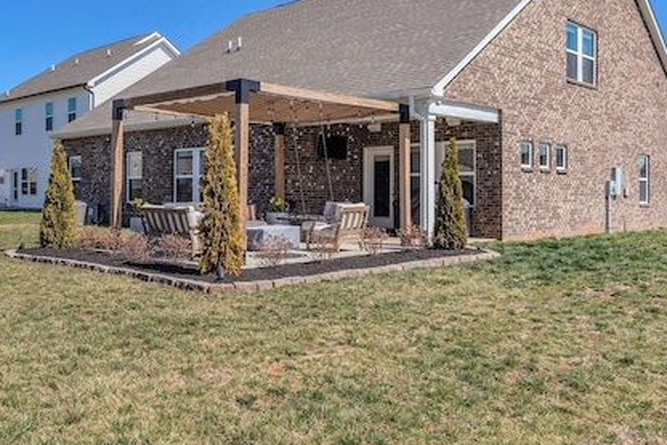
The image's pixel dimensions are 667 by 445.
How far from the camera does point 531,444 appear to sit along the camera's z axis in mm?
3591

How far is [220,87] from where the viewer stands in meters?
9.67

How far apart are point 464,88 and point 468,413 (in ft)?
32.6

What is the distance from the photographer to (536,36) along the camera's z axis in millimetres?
14867

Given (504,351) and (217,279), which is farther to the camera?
(217,279)

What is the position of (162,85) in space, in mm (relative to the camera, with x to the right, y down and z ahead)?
(-5754, -4621, 21026)

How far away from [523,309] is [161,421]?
447cm

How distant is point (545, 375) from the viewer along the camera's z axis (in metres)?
4.81

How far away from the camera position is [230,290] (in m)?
7.64

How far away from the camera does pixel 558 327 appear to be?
20.5 feet

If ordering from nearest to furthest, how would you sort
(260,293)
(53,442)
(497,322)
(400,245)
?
(53,442)
(497,322)
(260,293)
(400,245)

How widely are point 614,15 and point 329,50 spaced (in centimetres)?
818

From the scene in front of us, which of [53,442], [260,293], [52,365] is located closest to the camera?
[53,442]

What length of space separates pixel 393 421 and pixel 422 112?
913cm

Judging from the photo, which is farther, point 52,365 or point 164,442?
point 52,365

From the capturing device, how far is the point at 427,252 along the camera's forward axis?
11.2 metres

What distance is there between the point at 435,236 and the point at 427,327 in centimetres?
555

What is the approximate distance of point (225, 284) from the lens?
7.69 meters

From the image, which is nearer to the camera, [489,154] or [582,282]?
[582,282]

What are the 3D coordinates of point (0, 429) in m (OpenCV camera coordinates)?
(-1.88, 1.17, 3.64)

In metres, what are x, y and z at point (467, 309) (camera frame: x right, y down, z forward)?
(1.44, 0.94, 6.95)

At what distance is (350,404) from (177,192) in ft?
52.3

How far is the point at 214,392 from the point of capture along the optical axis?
14.1ft
